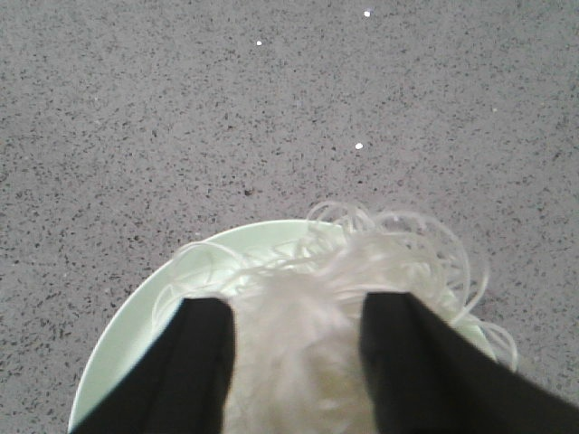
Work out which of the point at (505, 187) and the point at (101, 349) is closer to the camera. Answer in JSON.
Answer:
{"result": "point at (101, 349)"}
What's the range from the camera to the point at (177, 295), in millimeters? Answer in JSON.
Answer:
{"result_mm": 223}
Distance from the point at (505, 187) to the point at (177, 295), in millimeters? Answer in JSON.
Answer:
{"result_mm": 200}
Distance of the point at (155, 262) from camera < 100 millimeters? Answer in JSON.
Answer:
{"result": false}
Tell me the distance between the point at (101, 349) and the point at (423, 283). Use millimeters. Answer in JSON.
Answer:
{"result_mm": 154}
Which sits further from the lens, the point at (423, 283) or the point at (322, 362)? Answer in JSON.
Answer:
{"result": "point at (423, 283)"}
